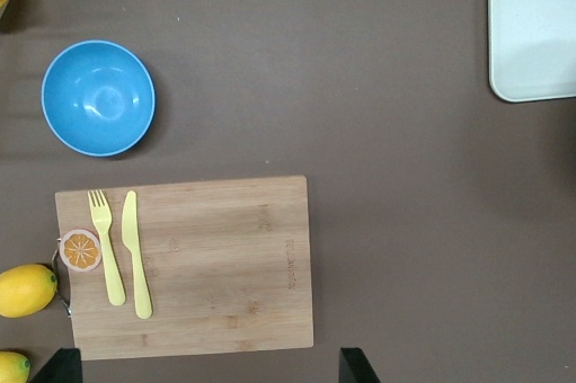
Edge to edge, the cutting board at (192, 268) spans 32 centimeters.
